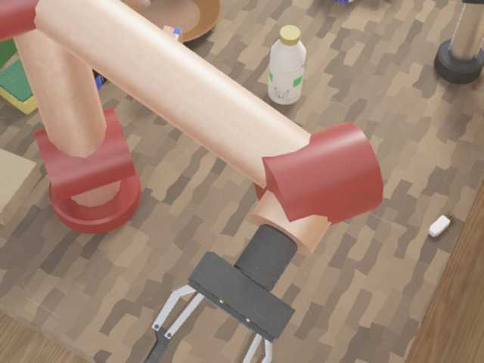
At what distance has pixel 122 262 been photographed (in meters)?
1.010

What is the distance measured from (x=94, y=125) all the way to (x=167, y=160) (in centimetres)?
21.7

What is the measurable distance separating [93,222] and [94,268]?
0.064 meters

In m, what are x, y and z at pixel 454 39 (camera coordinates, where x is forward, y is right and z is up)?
(1.153, 0.342, 0.227)

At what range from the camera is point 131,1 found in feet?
4.166

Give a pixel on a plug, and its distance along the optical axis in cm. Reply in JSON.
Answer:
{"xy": [441, 224], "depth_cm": 103.5}

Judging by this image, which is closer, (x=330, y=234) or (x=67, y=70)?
(x=67, y=70)

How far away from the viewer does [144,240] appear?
3.377 feet

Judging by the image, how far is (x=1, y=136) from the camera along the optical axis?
3.697 feet

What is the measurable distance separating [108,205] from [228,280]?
0.354 m

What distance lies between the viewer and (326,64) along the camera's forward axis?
1217mm

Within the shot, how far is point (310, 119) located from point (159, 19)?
1.103ft

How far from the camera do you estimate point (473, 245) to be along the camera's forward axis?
1.919 metres

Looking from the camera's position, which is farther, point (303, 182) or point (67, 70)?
point (67, 70)

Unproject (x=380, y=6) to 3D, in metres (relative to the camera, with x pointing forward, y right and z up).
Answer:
(1.296, 0.249, 0.316)

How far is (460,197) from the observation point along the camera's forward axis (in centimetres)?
107.5

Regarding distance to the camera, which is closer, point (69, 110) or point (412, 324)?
point (69, 110)

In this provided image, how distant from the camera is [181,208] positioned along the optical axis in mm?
1059
